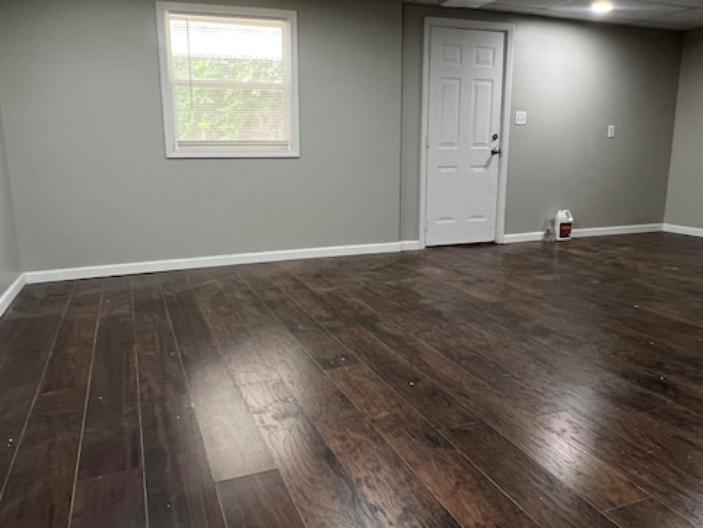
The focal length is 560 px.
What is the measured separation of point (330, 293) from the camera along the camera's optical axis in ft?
12.8

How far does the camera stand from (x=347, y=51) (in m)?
4.80

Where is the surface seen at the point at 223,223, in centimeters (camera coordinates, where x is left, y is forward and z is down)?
(106, 470, -34)

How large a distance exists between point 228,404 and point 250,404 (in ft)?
0.29

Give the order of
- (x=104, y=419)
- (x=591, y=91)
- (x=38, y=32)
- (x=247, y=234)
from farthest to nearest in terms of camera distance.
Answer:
(x=591, y=91)
(x=247, y=234)
(x=38, y=32)
(x=104, y=419)

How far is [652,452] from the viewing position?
1.89 meters

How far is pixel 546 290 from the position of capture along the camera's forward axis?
3966 millimetres

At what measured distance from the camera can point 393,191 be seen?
5200 millimetres

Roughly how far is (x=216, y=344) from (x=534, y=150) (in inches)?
164

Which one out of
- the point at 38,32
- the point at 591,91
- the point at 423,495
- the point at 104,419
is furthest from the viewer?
the point at 591,91

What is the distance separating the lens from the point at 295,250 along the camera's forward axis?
496 cm

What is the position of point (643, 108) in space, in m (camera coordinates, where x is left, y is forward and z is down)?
(-3.30, 6.20, -1.75)

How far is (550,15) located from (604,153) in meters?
1.64

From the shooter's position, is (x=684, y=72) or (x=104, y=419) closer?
(x=104, y=419)

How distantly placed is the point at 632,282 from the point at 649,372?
1.87m

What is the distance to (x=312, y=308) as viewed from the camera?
3559 mm

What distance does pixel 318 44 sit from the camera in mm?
4703

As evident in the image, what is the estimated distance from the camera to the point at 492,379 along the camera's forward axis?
2.49 meters

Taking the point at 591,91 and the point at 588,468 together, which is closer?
the point at 588,468

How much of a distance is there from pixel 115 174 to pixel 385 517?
3.64 metres

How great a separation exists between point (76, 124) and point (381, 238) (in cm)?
266

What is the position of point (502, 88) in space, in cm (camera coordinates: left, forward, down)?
(-150, 551, -175)

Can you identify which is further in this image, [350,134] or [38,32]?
[350,134]
